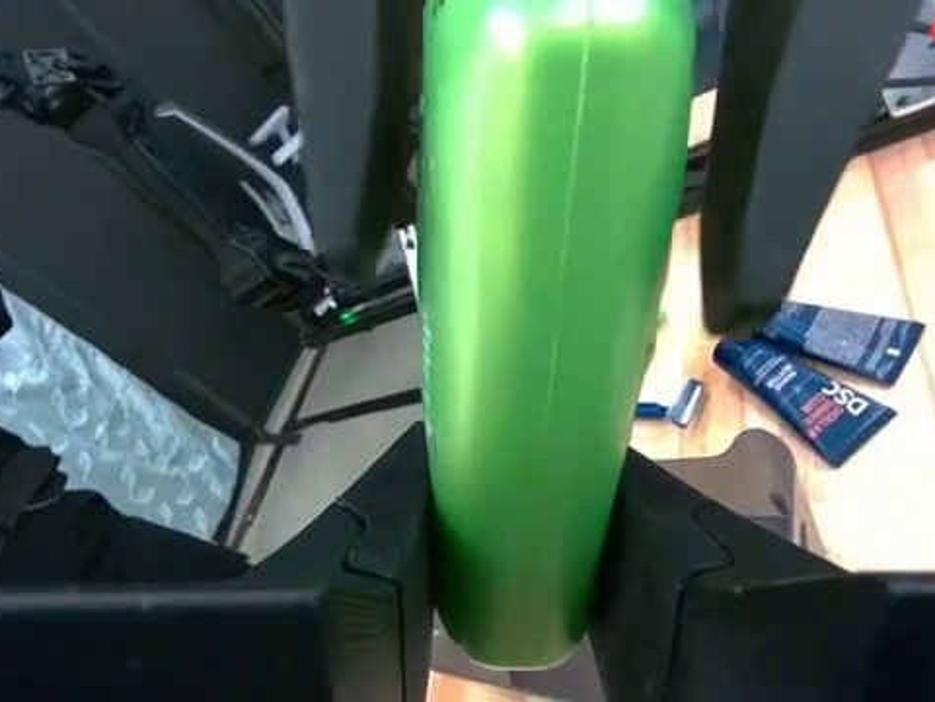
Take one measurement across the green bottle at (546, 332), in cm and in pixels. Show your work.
True size: about 2.5 cm
Edge pixels: (424, 329), (656, 336)
Size in the image = sqrt((656 - 424)^2 + (336 - 329)^2) = 232 px
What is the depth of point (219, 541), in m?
2.183
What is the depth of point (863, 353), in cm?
37.3
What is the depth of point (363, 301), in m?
0.819
